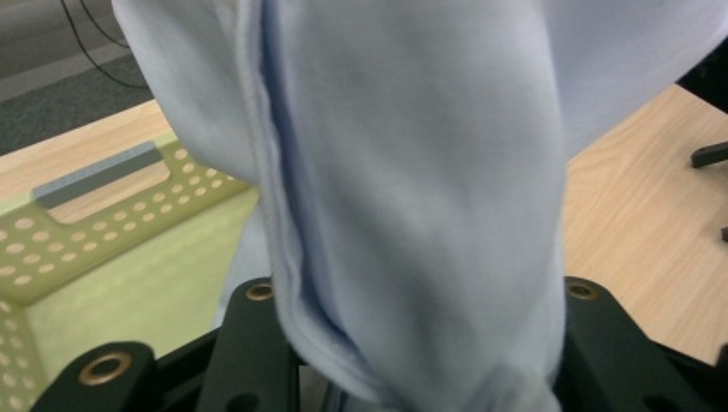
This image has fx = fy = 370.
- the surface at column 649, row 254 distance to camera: 35.1 cm.
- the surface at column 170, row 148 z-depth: 27.3 cm.
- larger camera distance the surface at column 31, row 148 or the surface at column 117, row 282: The surface at column 31, row 148.
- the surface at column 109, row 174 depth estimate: 25.5 cm.
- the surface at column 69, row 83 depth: 125.4 cm.
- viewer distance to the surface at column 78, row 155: 34.5 cm.
